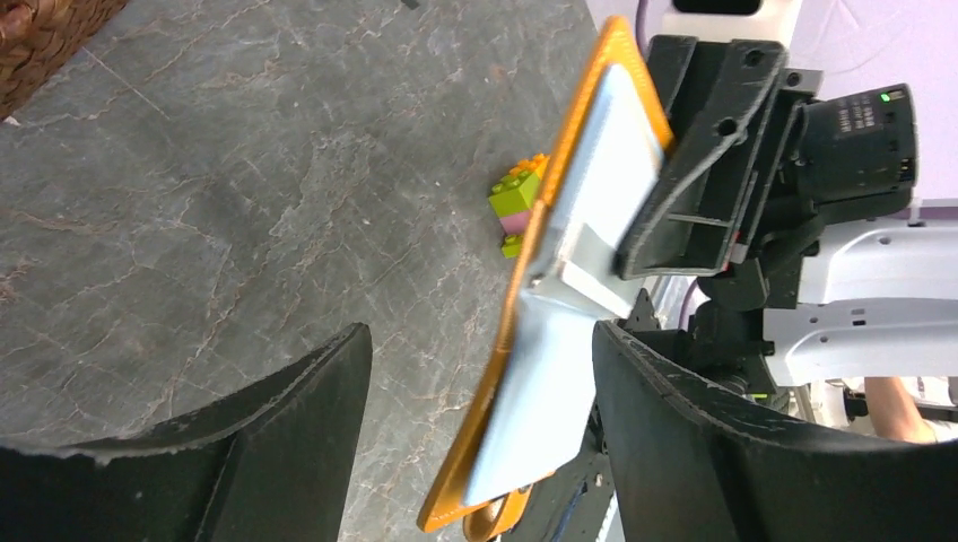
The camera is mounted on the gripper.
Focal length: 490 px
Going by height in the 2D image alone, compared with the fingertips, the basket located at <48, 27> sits higher.
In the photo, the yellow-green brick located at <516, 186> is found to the right of the gripper.
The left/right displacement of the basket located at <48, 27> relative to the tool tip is 0.123 m to the left.
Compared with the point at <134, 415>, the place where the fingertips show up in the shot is higher.
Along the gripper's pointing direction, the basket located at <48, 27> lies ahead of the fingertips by 0.062 m.
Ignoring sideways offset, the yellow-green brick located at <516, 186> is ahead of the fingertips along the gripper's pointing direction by 0.207 m.
